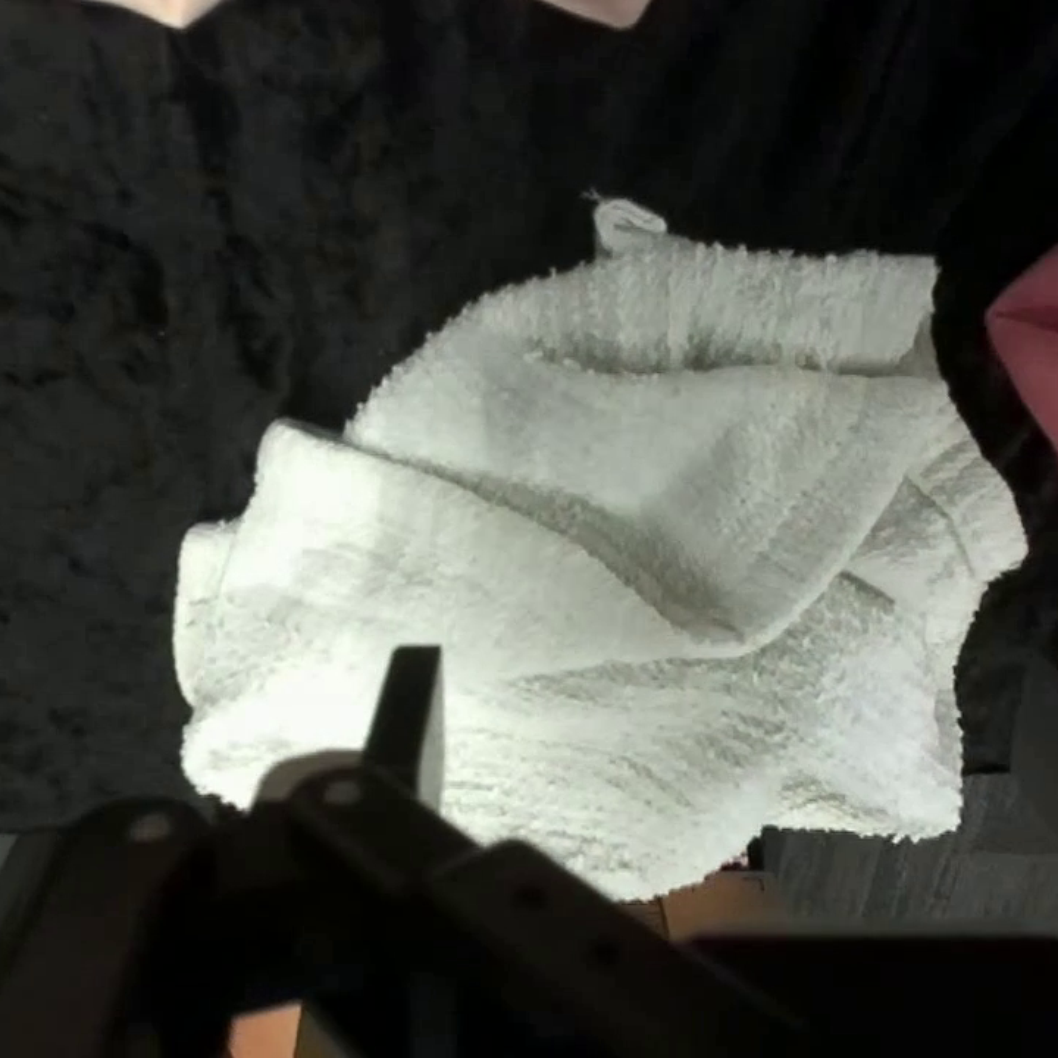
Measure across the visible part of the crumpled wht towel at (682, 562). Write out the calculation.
Actual span ≈ 15.4 cm
Edge pixels: (252, 482), (973, 616)
Span in pixels = √((973 - 252)² + (616 - 482)²) = 733 px
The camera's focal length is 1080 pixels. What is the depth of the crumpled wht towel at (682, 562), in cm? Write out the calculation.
Distance = focal length · actual span / span in pixels = 1080 · 15.4 / 733 = 22.7 cm
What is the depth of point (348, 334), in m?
0.235
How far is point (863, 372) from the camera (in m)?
0.214
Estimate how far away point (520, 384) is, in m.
0.208
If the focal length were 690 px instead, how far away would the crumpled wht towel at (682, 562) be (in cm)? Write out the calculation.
Distance = focal length · actual span / span in pixels = 690 · 15.4 / 733 = 14.5 cm
